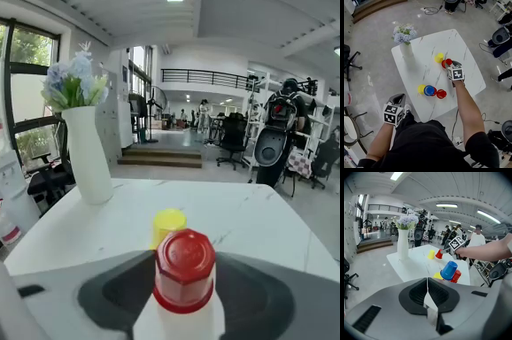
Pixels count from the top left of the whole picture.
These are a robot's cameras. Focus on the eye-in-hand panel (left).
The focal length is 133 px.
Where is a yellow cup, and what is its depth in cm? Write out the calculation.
Position in the image: (168, 224)
Edges: (152, 233), (182, 211)
Span in pixels = √((182 − 152)² + (233 − 211)²) = 37 px
Real span ≈ 5.5 cm
Depth = focal length × real span ÷ span in pixels = 133 × 5.5 ÷ 37 = 19.8 cm
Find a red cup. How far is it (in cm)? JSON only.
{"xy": [185, 266], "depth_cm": 9.5}
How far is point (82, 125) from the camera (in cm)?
23.2
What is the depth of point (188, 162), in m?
2.63
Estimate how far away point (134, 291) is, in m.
0.07
